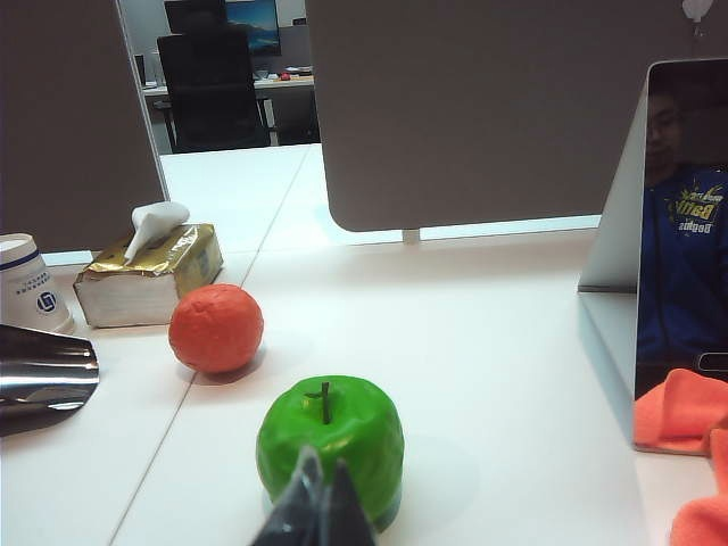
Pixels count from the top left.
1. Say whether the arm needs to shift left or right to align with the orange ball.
left
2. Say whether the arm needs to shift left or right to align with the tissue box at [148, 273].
left
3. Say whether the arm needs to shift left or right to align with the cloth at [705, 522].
right
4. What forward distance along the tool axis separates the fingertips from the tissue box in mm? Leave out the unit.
359
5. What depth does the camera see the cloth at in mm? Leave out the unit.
245
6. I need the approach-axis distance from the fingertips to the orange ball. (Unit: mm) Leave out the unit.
255
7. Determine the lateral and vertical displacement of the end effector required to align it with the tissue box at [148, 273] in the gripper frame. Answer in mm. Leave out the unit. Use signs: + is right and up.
(-206, -156)
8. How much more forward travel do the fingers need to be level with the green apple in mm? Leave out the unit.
113
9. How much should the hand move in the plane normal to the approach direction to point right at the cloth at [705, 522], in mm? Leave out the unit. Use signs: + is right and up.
(166, -143)
